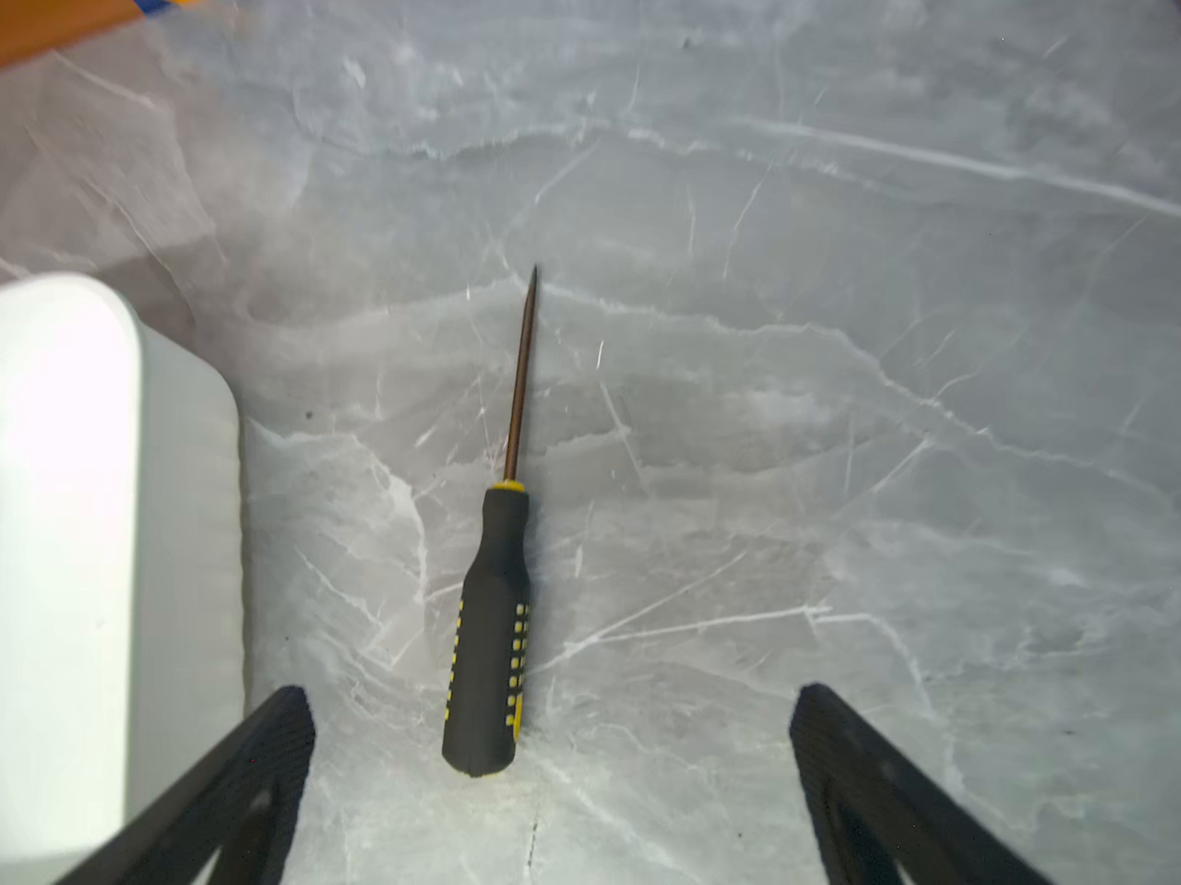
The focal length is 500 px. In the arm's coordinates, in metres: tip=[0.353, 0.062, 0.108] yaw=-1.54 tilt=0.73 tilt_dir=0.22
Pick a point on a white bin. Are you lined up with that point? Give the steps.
White bin: pixel (54, 651)
Spot straight below the gripper: (603, 635)
Gap right in the picture ≈ -0.251 m
Gap up in the picture ≈ -0.009 m
Picture right, in the arm's axes = (cos(yaw), sin(yaw)) = (cos(-1.54), sin(-1.54)) = (0.031, -1.000)
Picture up, in the arm's axes = (-sin(yaw), cos(yaw)) = (1.000, 0.031)
Move = gap right × picture right + gap up × picture up = -0.251 × (0.031, -1.000) + (-0.009) × (1.000, 0.031) = (-0.017, 0.251) m
Target = tip + move = (0.353, 0.062) + (-0.017, 0.251) = (0.336, 0.313) m
Distance to move = √((-0.017)² + 0.251²) = 0.252 m
Lined up (within 0.02 m)? 0.252 ≥ 0.02, so no
